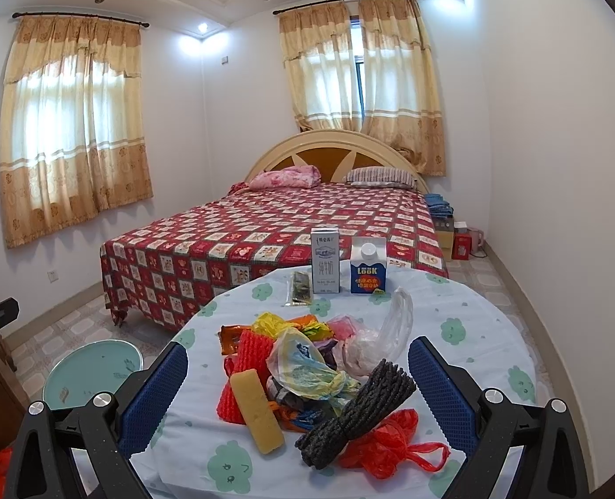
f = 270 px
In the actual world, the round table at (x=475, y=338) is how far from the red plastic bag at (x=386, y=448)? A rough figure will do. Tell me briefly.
Around 276 mm.
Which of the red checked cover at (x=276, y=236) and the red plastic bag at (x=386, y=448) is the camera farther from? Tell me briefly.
The red checked cover is more distant.
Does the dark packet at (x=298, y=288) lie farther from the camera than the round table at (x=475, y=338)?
Yes
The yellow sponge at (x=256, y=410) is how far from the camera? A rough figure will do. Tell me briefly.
I'd say 231 mm.
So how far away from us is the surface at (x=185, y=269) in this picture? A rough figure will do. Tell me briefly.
It's 990 mm away.
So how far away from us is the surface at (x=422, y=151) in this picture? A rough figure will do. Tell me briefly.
Somewhere near 2290 mm.
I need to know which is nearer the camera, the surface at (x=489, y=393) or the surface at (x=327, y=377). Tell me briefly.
The nearer one is the surface at (x=489, y=393).
